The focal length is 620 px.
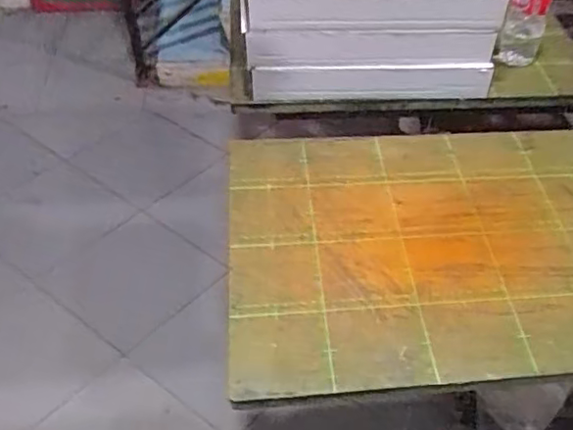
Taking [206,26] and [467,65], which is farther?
[206,26]

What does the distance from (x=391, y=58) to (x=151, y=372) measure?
1.123 metres

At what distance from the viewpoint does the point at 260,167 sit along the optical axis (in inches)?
31.78

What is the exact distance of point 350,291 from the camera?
0.661 m

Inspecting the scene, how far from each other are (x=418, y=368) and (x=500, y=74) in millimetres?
557

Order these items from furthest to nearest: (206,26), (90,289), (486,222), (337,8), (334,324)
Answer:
(206,26), (90,289), (337,8), (486,222), (334,324)

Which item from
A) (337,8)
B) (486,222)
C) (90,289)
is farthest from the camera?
(90,289)

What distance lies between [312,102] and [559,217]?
1.265 feet

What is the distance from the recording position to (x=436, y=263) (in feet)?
2.227

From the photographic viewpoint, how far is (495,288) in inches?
25.70

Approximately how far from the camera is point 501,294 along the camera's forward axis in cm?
64.7

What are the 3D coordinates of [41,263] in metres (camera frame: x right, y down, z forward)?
(-0.733, 0.151, 1.961)

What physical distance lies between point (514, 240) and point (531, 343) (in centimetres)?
14.6

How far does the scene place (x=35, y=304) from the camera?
6.016 ft

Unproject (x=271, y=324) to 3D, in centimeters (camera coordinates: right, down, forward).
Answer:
(-1.4, 11.3, 63.4)

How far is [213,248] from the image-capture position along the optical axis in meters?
1.983

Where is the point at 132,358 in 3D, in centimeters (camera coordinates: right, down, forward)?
(-40.5, 38.5, 168.5)

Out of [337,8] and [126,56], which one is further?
[126,56]

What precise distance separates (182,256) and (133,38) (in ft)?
3.945

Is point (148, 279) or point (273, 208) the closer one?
point (273, 208)

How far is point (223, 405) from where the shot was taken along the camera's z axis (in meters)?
1.542

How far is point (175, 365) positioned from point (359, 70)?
1059 millimetres

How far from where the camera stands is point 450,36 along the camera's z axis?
2.840 ft
